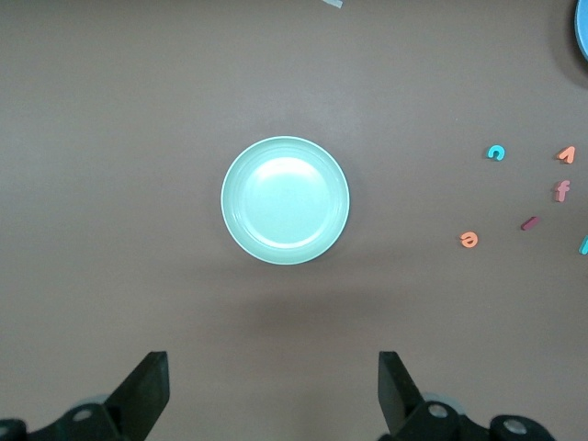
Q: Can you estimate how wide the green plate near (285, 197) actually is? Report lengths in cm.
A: 19.5 cm
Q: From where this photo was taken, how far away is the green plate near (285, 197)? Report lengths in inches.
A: 22.3 in
